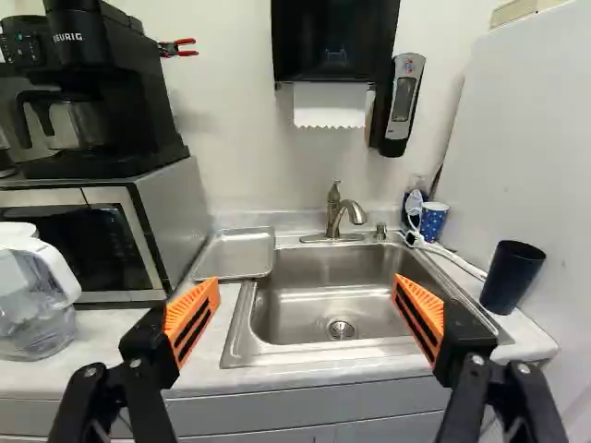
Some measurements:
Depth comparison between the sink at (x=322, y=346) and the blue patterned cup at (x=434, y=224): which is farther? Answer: blue patterned cup
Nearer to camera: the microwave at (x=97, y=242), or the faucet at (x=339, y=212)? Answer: microwave
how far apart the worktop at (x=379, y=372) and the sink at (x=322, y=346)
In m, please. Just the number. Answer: 0.118
